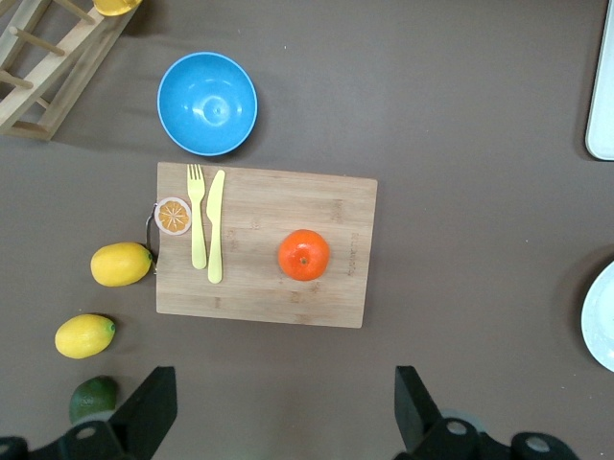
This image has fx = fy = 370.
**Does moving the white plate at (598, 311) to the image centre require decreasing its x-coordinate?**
Yes

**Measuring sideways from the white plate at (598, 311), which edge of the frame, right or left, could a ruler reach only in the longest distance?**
Left

